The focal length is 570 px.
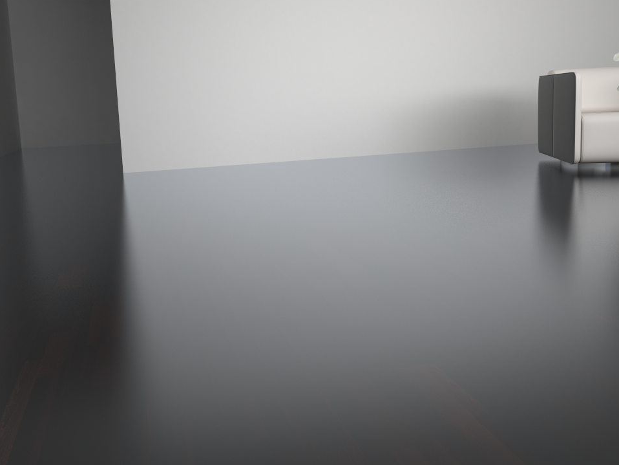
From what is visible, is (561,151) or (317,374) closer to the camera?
(317,374)

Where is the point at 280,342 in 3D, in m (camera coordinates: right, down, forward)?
(-0.07, 0.25, 1.34)

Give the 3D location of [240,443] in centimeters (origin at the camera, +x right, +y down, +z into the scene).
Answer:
(-11, 34, 97)

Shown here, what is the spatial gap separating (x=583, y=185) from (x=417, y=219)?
1.29 m

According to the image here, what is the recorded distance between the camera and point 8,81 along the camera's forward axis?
7.36m

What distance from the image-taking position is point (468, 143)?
557cm

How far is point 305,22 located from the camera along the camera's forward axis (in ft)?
15.9

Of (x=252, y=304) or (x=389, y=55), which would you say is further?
(x=389, y=55)

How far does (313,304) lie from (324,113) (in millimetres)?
3722

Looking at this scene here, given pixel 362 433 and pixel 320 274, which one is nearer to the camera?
pixel 362 433

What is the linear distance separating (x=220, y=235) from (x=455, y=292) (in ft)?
3.66

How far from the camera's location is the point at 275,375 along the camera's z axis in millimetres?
1189

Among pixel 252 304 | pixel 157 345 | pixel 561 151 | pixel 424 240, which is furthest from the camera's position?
pixel 561 151

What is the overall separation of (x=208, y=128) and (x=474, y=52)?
270 cm

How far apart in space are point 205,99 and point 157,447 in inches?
161

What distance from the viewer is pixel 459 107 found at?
5.46 m

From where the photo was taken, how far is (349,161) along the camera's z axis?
16.0ft

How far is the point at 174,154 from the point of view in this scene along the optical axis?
4748 millimetres

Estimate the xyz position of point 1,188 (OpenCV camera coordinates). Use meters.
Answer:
(-2.17, -0.31, 4.04)

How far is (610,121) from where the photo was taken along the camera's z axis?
143 inches

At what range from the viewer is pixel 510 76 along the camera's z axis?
556 centimetres

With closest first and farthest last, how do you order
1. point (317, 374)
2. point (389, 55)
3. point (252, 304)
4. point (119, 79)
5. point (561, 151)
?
1. point (317, 374)
2. point (252, 304)
3. point (561, 151)
4. point (119, 79)
5. point (389, 55)

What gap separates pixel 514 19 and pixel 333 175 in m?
2.91
